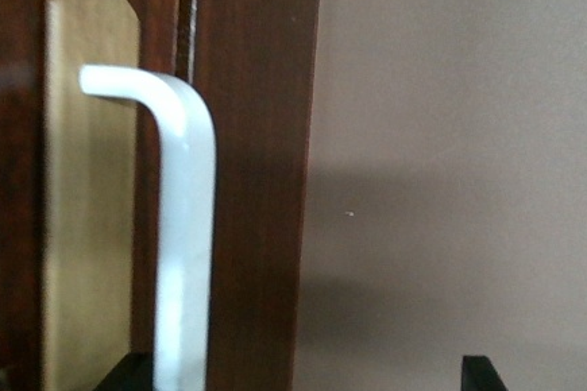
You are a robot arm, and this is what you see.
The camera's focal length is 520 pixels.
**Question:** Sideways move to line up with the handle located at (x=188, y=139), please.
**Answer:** 2.5cm left or so.

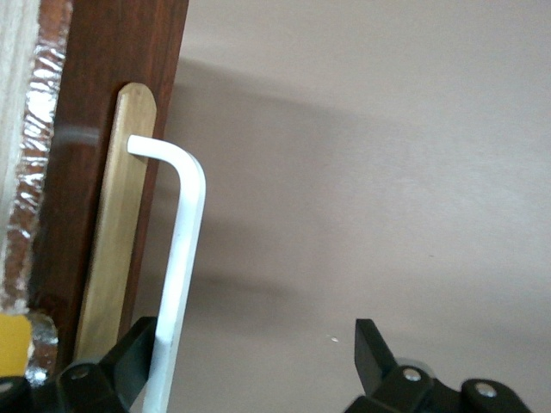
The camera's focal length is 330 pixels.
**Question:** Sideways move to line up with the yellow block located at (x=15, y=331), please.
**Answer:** 13.0cm left or so.

